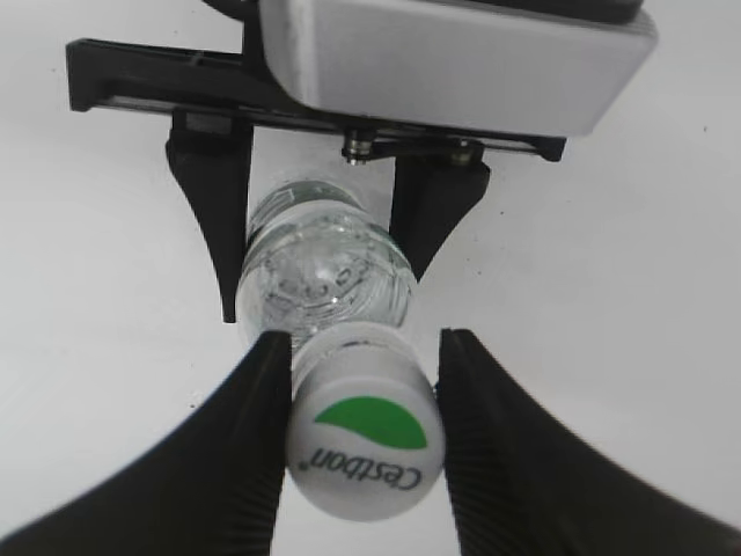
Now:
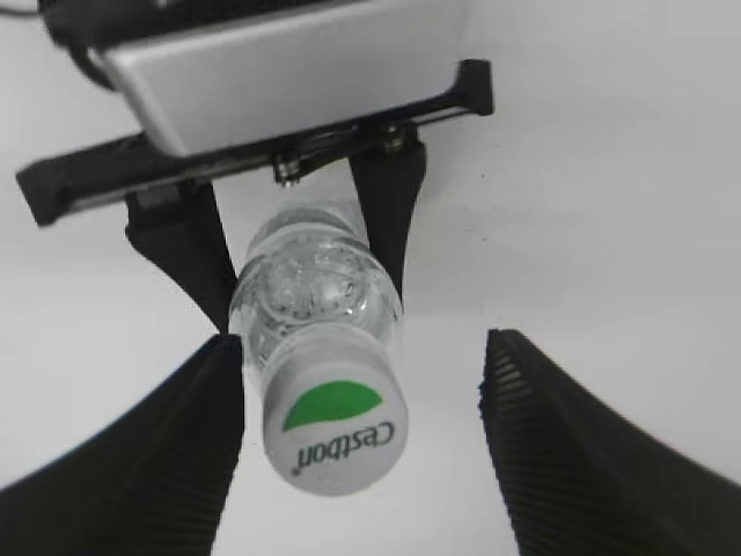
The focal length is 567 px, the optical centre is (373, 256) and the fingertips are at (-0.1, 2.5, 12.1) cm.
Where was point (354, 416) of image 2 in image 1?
[390, 446]
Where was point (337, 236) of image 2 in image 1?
[373, 228]
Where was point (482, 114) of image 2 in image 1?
[545, 158]
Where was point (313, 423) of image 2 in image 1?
[346, 430]
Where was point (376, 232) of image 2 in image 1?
[408, 236]
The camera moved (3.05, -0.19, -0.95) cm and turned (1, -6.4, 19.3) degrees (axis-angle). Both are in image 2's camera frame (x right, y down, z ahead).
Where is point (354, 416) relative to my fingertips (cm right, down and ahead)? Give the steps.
In image 1: (390, 446)
Lens distortion: small
Corrected for the turn = (390, 446) rotated by (-1, 6.4, -19.3) degrees = (518, 433)
Shift in x = 518 - 354 = 164 px
Pixels from centre = 518 - 373 = 145 px
Depth = (focal length * move right - pixels from centre * move ahead) / shift = (567 * 3.05 - 145 * (-0.95)) / 164 = (1729.35 - (-137.75)) / 164 = 1867.1 / 164 = 11.4 cm
Right of the camera = (x - centre x) * depth / focal length = (354 - 373) * 11.4 / 567 = -0.4 cm
Down from the camera = (y - centre y) * depth / focal length = (416 - 256) * 11.4 / 567 = 3.2 cm
Offset = (right, down, depth) - fingertips = (-0.4, 3.2, 11.4) - (-0.1, 2.5, 12.1) = (-0.3, 0.7, -0.7) cm
Between the fingers? yes
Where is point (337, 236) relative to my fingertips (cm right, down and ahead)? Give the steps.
In image 1: (373, 228)
Lens distortion: small
Corrected for the turn = (373, 228) rotated by (-1, 6.4, -19.3) degrees = (428, 229)
Shift in x = 428 - 337 = 91 px
Pixels from centre = 428 - 373 = 55 px
Depth = (focal length * move right - pixels from centre * move ahead) / shift = (567 * 3.05 - 55 * (-0.95)) / 91 = (1729.35 - (-52.25)) / 91 = 1781.6 / 91 = 19.6 cm
Right of the camera = (x - centre x) * depth / focal length = (337 - 373) * 19.6 / 567 = -1.2 cm
Down from the camera = (y - centre y) * depth / focal length = (236 - 256) * 19.6 / 567 = -0.7 cm
Offset = (right, down, depth) - fingertips = (-1.2, -0.7, 19.6) - (-0.1, 2.5, 12.1) = (-1.1, -3.2, 7.5) cm
Between the fingers? no
